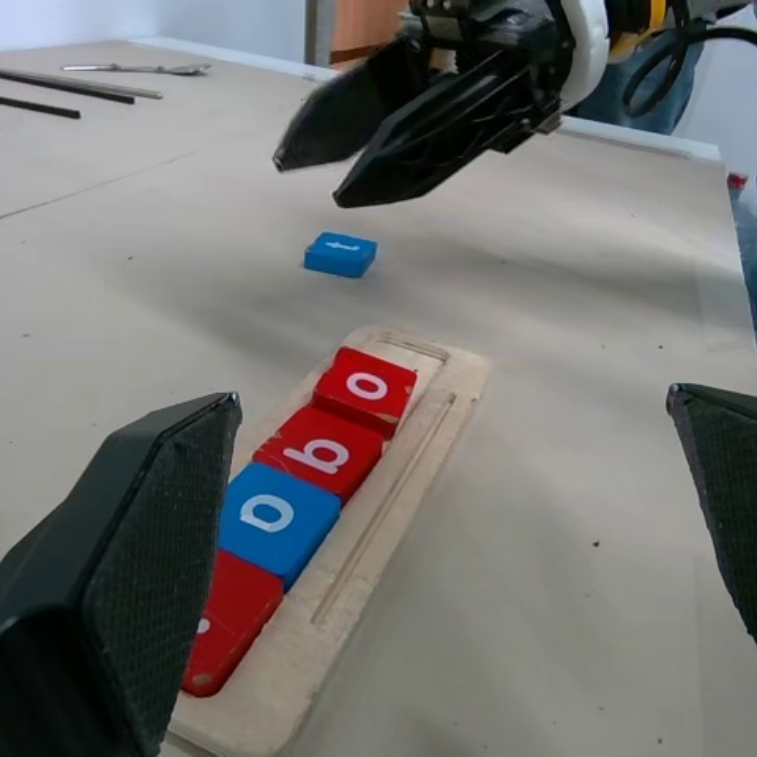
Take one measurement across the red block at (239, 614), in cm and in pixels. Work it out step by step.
Real span ≈ 3.0 cm
Edge pixels: (218, 691), (253, 565)
Span in the image = sqrt((253 - 218)^2 + (691 - 565)^2) = 131 px
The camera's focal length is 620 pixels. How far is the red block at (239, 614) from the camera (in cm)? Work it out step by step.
Depth = focal length * real span / span in the image = 620 * 3.0 / 131 = 14.2 cm
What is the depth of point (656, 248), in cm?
41.2
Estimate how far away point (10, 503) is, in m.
0.177
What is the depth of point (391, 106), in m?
0.252
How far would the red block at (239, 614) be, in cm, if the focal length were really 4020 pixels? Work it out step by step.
Depth = focal length * real span / span in the image = 4020 * 3.0 / 131 = 92.1 cm
